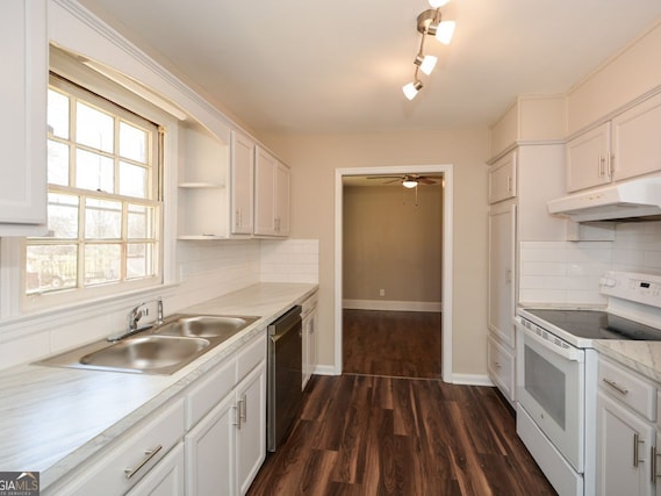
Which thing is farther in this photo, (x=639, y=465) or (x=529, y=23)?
(x=529, y=23)

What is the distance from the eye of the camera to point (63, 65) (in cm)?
136

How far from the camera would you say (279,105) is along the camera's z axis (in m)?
2.69

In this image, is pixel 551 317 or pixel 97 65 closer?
pixel 97 65

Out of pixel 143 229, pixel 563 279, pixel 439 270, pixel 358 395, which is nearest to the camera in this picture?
pixel 143 229

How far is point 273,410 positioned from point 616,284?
2375 millimetres

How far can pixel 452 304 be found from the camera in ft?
10.3

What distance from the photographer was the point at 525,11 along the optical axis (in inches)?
60.3

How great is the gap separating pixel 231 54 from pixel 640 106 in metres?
2.32

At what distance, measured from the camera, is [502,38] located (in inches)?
69.0

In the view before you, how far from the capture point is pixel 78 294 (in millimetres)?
1504

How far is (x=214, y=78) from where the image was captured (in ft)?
7.45

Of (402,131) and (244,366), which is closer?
(244,366)

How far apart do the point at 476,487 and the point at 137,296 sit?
2.18m

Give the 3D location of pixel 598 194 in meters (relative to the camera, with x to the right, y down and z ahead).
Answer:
(1.38, -0.27, 1.60)

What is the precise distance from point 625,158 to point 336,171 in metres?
2.27

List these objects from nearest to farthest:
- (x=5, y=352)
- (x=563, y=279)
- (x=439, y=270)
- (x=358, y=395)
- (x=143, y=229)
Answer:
(x=5, y=352), (x=143, y=229), (x=563, y=279), (x=358, y=395), (x=439, y=270)

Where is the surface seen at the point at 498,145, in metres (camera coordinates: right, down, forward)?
(1.53, -0.92, 2.84)

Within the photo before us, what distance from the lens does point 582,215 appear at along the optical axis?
2.05m

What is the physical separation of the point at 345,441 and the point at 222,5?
268 centimetres

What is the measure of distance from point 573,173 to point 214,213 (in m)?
2.54

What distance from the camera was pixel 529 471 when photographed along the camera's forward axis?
1.92 m

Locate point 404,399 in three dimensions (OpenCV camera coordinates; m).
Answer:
(0.66, 1.34, 2.81)
